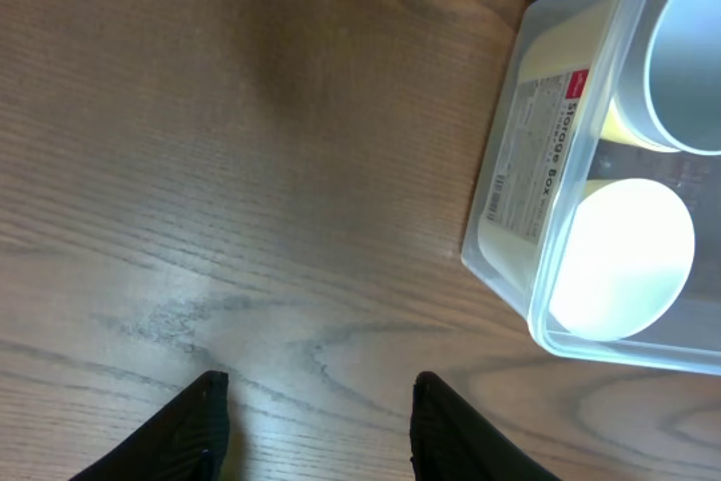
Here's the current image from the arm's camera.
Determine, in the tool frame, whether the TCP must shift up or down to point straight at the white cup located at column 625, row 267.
down
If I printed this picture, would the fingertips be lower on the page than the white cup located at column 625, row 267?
yes
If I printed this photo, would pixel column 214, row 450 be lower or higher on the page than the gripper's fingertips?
lower
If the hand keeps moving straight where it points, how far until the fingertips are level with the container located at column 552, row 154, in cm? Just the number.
12.3
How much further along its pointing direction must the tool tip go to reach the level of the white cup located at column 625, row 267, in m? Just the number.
0.105
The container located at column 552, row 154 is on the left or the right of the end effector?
right
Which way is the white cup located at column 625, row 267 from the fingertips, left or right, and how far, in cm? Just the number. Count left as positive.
-14.6
